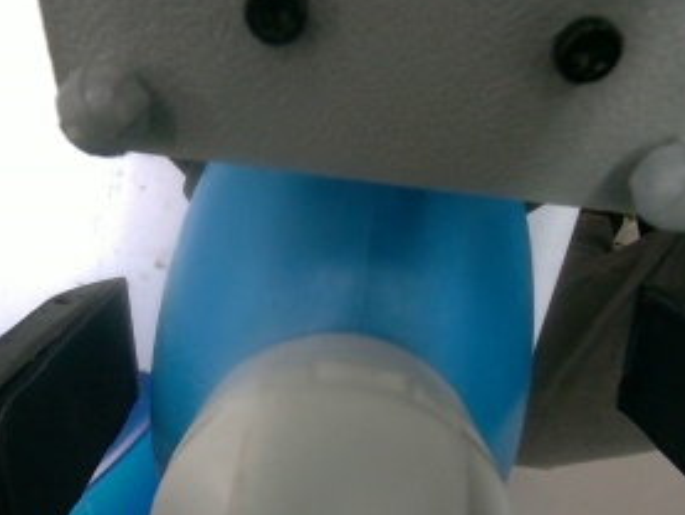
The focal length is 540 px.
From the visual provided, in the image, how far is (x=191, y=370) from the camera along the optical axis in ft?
0.29

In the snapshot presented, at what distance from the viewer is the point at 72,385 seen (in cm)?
8.0

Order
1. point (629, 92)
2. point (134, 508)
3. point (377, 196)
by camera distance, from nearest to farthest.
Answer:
1. point (629, 92)
2. point (377, 196)
3. point (134, 508)

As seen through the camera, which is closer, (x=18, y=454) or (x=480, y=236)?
(x=18, y=454)

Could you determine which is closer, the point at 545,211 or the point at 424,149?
the point at 424,149

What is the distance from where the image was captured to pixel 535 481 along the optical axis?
3.574ft

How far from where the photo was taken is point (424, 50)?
0.06 m

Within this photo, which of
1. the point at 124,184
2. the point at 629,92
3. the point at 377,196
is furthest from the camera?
the point at 124,184

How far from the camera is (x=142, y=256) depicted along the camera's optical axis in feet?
1.17

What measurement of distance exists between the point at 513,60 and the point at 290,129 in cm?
2.7

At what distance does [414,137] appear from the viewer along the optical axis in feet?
0.23

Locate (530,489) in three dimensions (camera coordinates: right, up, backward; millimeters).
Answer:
(380, -470, -1092)

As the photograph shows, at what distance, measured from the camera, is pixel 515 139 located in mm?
68

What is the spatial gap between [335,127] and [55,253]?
1.143ft

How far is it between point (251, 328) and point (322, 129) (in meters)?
0.03

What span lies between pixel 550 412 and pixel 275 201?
41.6 cm

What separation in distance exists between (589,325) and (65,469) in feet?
1.47

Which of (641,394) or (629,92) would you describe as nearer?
(629,92)

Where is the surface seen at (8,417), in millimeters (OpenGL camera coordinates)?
(-41, -20, -64)

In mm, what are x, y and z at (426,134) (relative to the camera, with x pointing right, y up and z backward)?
(11, 15, -68)

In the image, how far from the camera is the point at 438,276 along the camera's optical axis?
0.09m

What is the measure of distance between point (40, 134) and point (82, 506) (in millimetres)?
233

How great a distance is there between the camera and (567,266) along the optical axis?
524 mm
